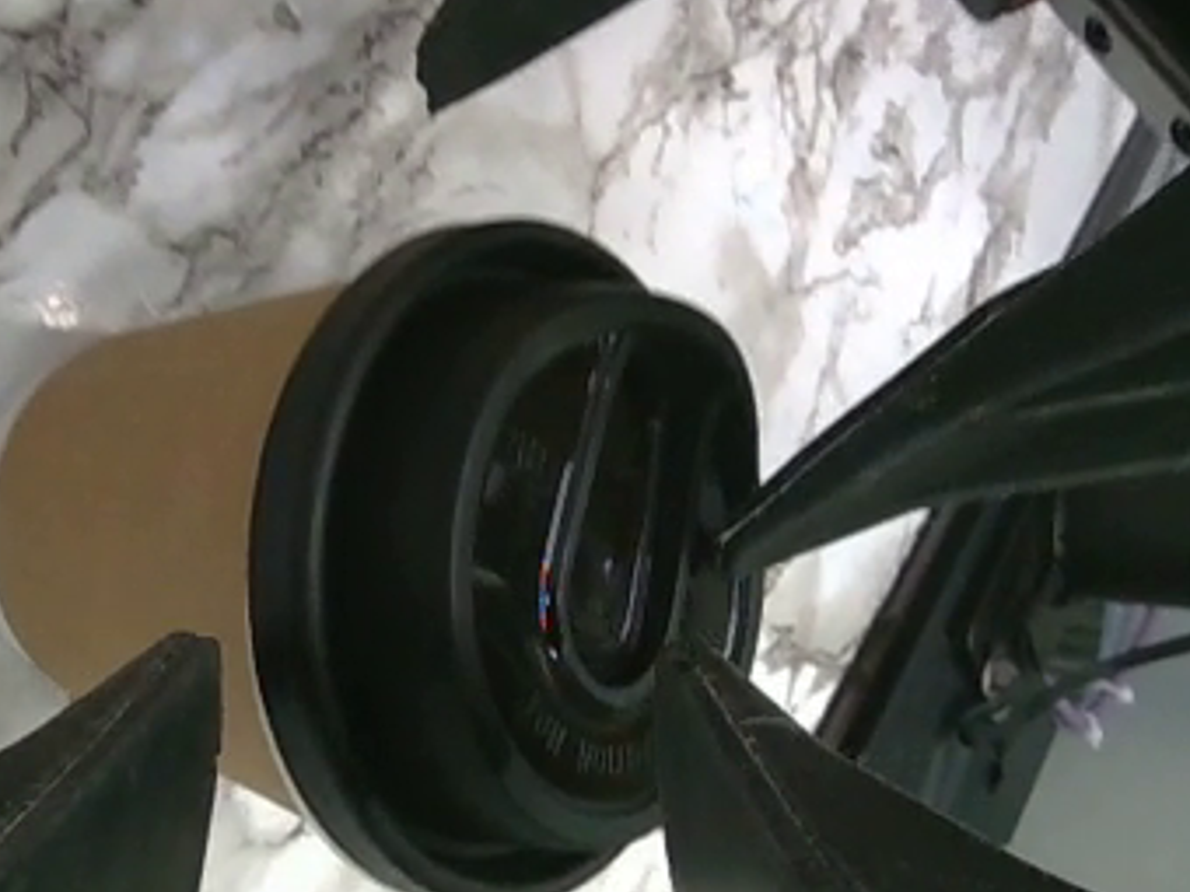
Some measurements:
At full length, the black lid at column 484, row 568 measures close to 0.084 m.
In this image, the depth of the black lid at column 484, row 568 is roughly 0.151 m.
